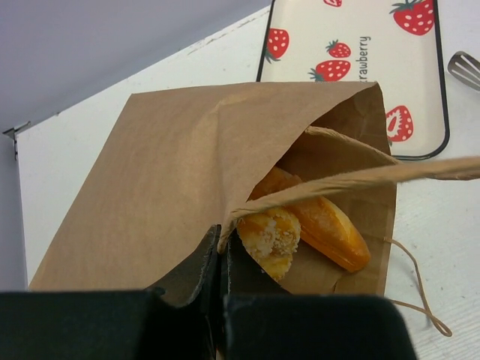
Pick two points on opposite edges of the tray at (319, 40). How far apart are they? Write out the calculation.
Physical span ≈ 27.2 cm
Edges: (257, 79), (444, 79)
Span in pixels = 444 − 257 = 187 px
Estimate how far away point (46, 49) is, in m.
0.48
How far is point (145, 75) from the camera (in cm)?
55.0
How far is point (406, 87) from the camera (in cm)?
42.0
